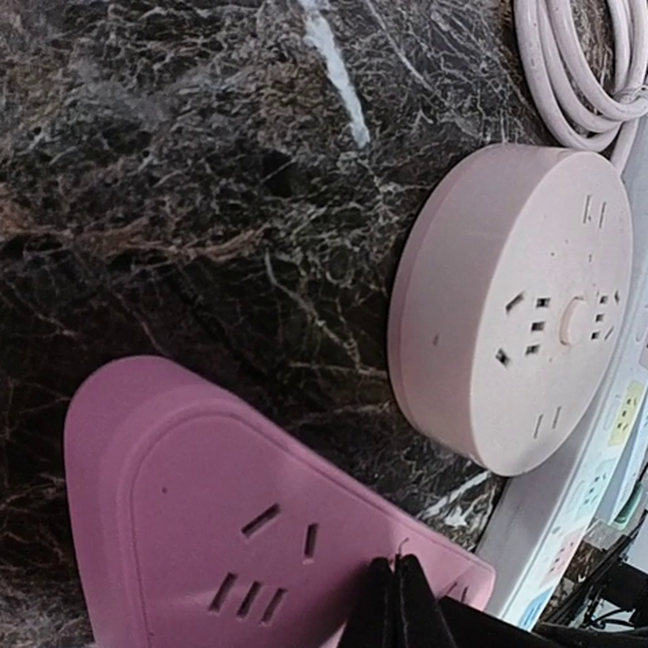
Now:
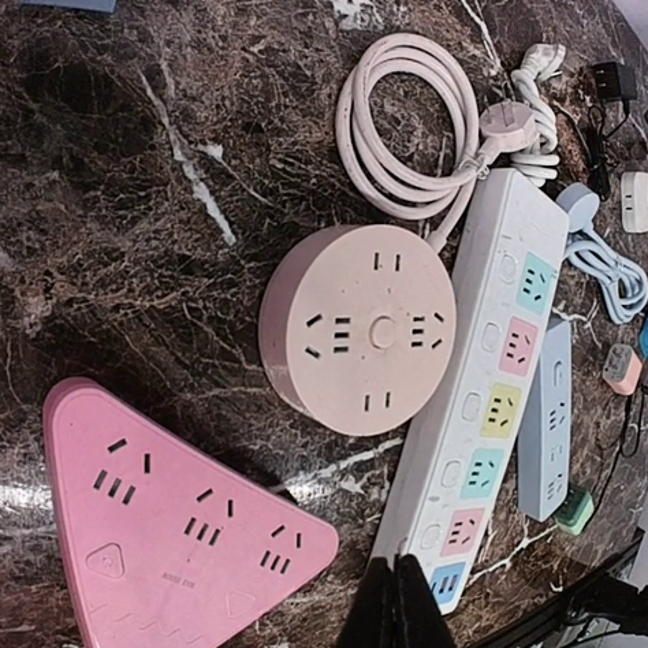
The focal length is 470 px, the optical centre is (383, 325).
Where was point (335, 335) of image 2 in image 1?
[532, 327]
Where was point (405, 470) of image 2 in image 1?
[521, 494]
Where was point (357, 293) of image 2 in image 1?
[564, 259]
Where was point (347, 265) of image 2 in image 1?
[561, 214]
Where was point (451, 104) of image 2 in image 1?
[618, 13]
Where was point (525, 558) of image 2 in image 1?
hidden
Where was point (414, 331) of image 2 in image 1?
[597, 317]
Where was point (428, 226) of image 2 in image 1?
hidden
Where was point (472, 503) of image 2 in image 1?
[578, 524]
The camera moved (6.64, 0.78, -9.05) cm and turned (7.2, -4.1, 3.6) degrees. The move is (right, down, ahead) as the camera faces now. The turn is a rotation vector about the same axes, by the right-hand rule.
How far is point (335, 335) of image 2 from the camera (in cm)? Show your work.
In image 1: (532, 327)
Lens distortion: small
With the camera's turn undone = (532, 327) rotated by (-7.2, 4.1, -3.6) degrees = (573, 376)
Disparity in x = 573 - 335 = 238 px
Pixels from centre = 573 - 383 = 190 px
Depth = (focal length · move right - pixels from centre · move ahead) / disparity = (470 · 6.64 - 190 · (-9.05)) / 238 = (3120.8 - (-1719.5)) / 238 = 4840.3 / 238 = 20.3 cm
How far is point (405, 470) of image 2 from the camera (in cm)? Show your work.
In image 1: (521, 494)
Lens distortion: too large to triangulate
Depth ≈ 26.7 cm
